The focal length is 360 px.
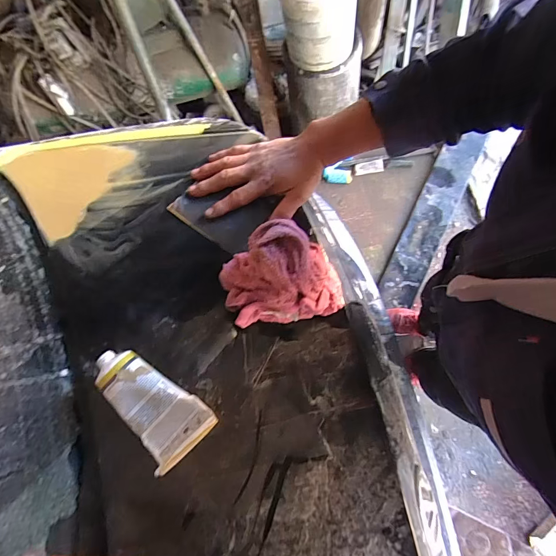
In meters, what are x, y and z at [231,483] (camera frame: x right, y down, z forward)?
(-0.054, 0.238, 0.416)

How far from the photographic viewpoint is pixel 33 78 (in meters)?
1.423

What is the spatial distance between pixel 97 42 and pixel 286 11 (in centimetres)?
85.2

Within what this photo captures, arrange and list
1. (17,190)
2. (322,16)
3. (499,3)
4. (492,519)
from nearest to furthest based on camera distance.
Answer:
(17,190) → (322,16) → (492,519) → (499,3)

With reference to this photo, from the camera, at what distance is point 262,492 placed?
41.4 cm

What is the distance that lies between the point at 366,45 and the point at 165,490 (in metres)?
1.933

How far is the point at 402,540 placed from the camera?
1.327ft

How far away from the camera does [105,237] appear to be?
51.8 cm

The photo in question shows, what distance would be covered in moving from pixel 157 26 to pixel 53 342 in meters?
1.350

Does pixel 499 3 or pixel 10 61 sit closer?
pixel 10 61

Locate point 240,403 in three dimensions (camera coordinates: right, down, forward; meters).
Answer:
(-0.047, 0.154, 0.443)

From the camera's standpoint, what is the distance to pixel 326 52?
3.852 feet

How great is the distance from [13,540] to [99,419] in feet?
0.448

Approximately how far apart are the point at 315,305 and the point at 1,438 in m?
0.396

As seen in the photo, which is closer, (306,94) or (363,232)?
(306,94)

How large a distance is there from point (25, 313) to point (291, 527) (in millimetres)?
427

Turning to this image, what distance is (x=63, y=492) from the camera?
1.361 feet

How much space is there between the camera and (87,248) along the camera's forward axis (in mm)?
513

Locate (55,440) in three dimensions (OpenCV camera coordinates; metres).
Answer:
(-0.265, 0.194, 0.430)

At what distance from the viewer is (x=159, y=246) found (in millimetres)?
513

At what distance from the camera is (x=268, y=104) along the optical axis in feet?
5.143

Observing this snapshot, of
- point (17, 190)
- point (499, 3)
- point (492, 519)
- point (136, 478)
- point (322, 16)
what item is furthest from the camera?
point (499, 3)

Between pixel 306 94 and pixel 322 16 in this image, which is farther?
pixel 306 94
